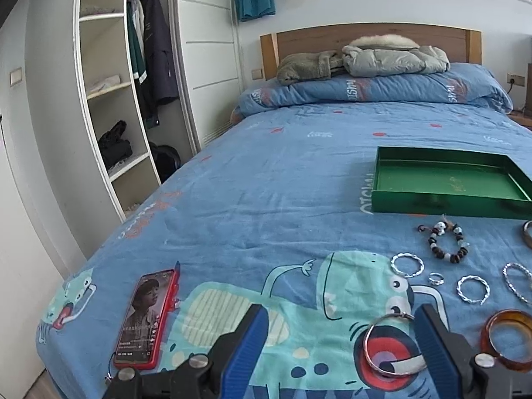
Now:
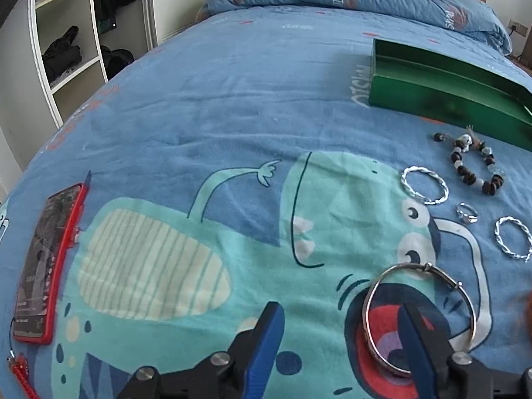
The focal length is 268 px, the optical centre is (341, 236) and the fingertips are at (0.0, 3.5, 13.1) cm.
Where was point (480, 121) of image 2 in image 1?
[457, 206]
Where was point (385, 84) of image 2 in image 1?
[381, 196]
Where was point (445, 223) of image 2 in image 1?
[418, 288]
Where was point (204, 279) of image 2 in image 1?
[273, 328]
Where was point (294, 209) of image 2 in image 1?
[324, 288]
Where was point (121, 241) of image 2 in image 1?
[215, 308]
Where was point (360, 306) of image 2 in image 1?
[362, 338]
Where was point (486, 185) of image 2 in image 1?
[453, 257]
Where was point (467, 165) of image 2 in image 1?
[441, 245]
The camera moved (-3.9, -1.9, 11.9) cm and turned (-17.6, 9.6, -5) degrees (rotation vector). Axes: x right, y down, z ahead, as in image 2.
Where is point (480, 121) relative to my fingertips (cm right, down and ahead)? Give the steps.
In image 1: (457, 206)
Lens distortion: too large to triangulate
Depth by eye ~ 24.1 cm
Right of the camera ~ 14.9 cm
Down from the camera ~ -12.3 cm
Offset = (right, down, depth) - fingertips = (14.9, -12.3, 24.1) - (0.0, 3.5, 13.1) = (14.9, -15.8, 11.0) cm
Between the fingers? no
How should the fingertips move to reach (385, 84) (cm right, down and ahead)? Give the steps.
In image 1: (381, 196)
Lens distortion: too large to triangulate
Depth by eye ~ 23.4 cm
Right of the camera ~ 4.3 cm
Down from the camera ~ -15.1 cm
Offset = (right, down, depth) - fingertips = (4.3, -15.1, 23.4) - (0.0, 3.5, 13.1) = (4.3, -18.6, 10.3) cm
Between the fingers? no
